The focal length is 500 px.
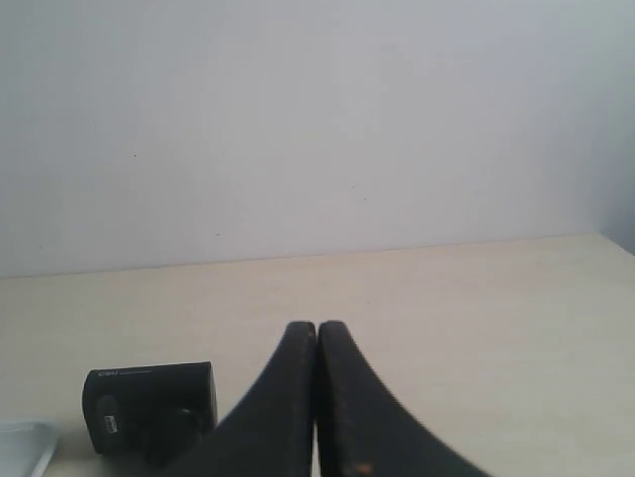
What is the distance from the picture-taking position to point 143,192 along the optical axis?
2.196 ft

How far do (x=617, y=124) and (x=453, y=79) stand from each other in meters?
0.226

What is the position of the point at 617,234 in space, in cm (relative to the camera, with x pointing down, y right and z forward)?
(-0.6, 42.9, 72.6)

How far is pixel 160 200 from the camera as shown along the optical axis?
67.6cm

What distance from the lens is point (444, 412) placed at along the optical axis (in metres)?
0.428

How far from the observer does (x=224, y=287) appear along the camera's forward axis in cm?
65.0

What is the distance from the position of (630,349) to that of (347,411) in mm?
513

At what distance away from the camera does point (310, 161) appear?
2.159 ft

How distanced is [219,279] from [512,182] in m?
0.417

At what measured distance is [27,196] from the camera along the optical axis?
0.666m

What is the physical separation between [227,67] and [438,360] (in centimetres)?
40.9

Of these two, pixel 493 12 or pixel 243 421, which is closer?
pixel 243 421

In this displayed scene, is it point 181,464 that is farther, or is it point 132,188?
point 132,188

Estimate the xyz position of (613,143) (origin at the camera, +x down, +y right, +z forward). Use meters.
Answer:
(-0.125, 0.388, 0.661)

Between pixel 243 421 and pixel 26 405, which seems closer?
pixel 243 421

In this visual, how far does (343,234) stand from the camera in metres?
0.711

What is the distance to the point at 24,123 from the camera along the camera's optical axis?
622 mm

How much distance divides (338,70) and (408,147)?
0.136m

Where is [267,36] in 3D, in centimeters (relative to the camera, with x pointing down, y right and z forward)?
(-23.8, -5.9, 58.1)

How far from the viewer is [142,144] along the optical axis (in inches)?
25.16

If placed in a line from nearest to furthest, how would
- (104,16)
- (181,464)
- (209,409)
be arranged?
(181,464) < (209,409) < (104,16)

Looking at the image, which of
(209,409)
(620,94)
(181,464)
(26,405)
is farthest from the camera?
(620,94)

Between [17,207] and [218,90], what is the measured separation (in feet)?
1.047
